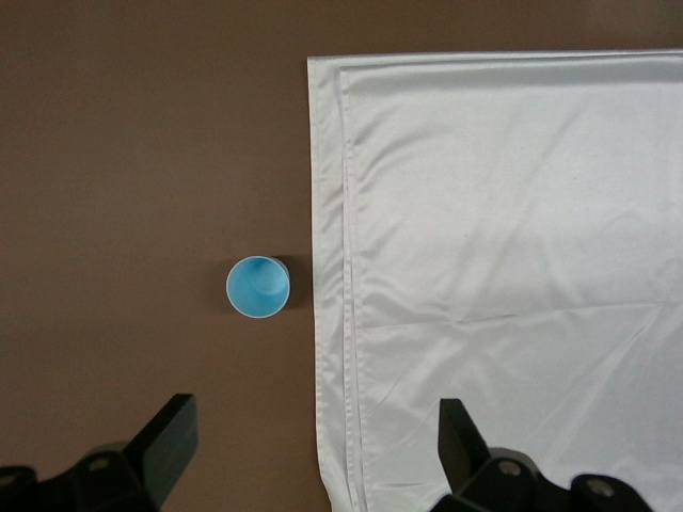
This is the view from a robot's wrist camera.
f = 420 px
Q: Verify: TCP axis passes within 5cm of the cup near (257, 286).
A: no
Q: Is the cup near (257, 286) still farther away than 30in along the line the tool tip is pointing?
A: no
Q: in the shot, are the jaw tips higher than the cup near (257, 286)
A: no
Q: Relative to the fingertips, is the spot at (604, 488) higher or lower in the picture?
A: lower
